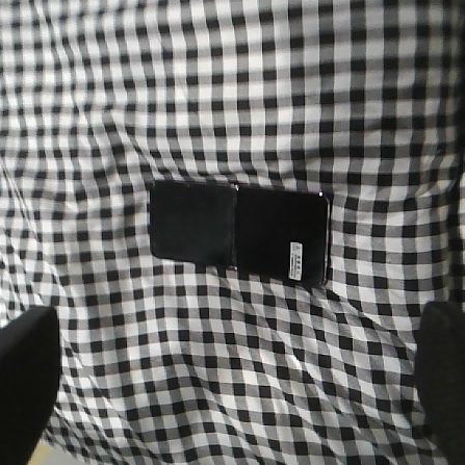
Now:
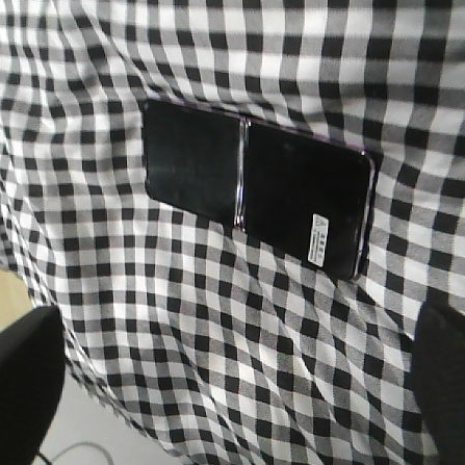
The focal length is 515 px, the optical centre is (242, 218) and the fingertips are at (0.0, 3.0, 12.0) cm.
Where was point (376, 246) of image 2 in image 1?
[336, 256]
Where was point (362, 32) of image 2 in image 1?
[315, 119]
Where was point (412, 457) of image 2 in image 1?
[382, 404]
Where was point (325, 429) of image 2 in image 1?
[316, 405]
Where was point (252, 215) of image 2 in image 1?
[242, 253]
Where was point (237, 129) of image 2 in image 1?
[227, 193]
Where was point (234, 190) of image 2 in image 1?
[227, 238]
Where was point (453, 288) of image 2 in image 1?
[389, 274]
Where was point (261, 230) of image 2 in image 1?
[250, 263]
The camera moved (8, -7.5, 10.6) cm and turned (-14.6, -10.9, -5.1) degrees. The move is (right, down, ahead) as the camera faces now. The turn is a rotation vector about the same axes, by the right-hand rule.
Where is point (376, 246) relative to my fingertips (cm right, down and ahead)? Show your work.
In image 1: (336, 256)
Lens distortion: small
Corrected for the turn = (336, 256) rotated by (14.6, 10.9, 5.1) degrees = (446, 135)
Shift in y = 135 - 246 = -111 px
Pixels from centre = 135 - 218 = -83 px
Depth = (focal length * move down - pixels from centre * move ahead) / shift = (515 * (-7.5) - (-83) * 10.6) / (-111) = (-3862.5 - (-879.8)) / (-111) = -2982.7 / (-111) = 26.9 cm
Right of the camera = (x - centre x) * depth / focal length = (376 - 242) * 26.9 / 515 = 7.0 cm
Down from the camera = (y - centre y) * depth / focal length = (246 - 218) * 26.9 / 515 = 1.5 cm
From the fingertips = (right, down, depth) - fingertips = (7.0, 1.5, 26.9) - (0.0, 3.0, 12.0) = (7.0, -1.5, 14.9) cm
Would the fingertips close on that exact spot? no
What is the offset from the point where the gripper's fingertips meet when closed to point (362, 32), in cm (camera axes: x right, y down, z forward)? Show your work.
In image 1: (315, 119)
Lens distortion: small
Corrected for the turn = (315, 119) rotated by (14.6, 10.9, 5.1) degrees = (447, -24)
Shift in x = 447 - 362 = 85 px
Pixels from centre = 447 - 242 = 205 px
Depth = (focal length * move right - pixels from centre * move ahead) / shift = (515 * 8 - 205 * 10.6) / 85 = (4120 - 2173) / 85 = 1947 / 85 = 22.9 cm
Right of the camera = (x - centre x) * depth / focal length = (362 - 242) * 22.9 / 515 = 5.3 cm
Down from the camera = (y - centre y) * depth / focal length = (32 - 218) * 22.9 / 515 = -8.3 cm
From the fingertips = (right, down, depth) - fingertips = (5.3, -8.3, 22.9) - (0.0, 3.0, 12.0) = (5.3, -11.3, 10.9) cm
Would the fingertips close on that exact spot? no
